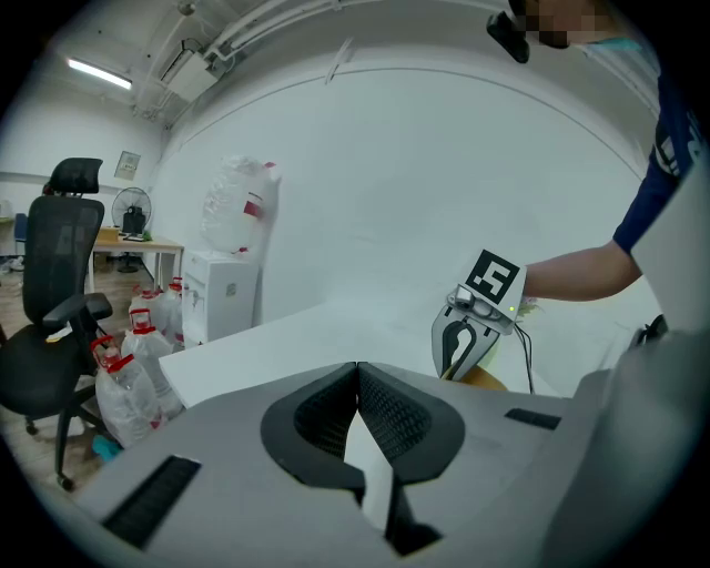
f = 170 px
Q: Give the depth of pixel x=473, y=242 relative to the camera. Use m.
A: 0.548 m.
Q: How far away does the container at x=487, y=382 sit from the point where this was shot? Use m.
A: 0.187 m.
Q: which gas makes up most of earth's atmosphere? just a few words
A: nitrogen, about 78 percent
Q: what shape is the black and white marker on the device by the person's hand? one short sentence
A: it's square.
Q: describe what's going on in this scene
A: a fisheye view looks past a gripper's dark jaws toward a white table, where a person's arm reaches in from the right with another gripper-like device. on the left there's a black chair, some clear plastic bottles with red tops and a white cabinet. a fan and a wooden desk are further back in the room.
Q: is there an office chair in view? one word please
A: yes
